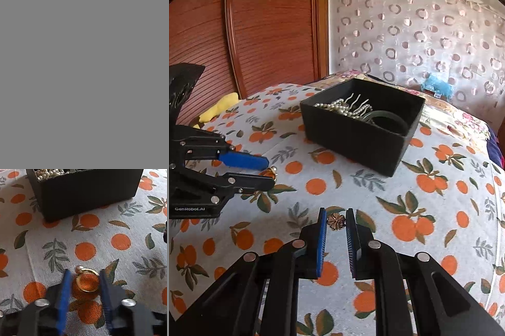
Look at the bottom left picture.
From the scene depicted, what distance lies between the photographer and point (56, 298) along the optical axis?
0.086 meters

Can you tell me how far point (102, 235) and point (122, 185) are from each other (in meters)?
0.066

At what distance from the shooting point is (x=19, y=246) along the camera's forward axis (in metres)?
0.147

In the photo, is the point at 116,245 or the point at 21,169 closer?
the point at 116,245

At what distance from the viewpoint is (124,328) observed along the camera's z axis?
69 millimetres

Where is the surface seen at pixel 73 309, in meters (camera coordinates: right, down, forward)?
(-0.008, 0.047, 0.119)

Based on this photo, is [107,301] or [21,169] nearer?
[107,301]

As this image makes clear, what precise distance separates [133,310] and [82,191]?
0.395ft

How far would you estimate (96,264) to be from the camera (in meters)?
0.141

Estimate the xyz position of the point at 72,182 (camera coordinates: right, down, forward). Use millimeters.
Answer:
(-10, -65, 129)

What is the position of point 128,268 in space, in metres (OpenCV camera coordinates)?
(0.043, 0.016, 0.140)

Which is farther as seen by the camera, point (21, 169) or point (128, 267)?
point (21, 169)

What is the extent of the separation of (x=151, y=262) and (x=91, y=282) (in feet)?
0.213

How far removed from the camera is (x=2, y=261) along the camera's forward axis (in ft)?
0.449

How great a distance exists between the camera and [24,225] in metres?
0.162

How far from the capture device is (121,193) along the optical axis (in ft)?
0.575

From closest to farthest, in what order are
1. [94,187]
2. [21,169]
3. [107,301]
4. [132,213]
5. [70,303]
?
[107,301]
[70,303]
[94,187]
[132,213]
[21,169]

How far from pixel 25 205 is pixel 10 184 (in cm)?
6.5

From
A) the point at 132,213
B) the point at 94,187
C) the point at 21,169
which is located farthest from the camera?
the point at 21,169

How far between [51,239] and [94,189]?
0.069m

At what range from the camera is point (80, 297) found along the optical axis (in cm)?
12.5

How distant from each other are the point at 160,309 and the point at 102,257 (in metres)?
0.076

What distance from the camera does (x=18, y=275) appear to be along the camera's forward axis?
0.431 ft
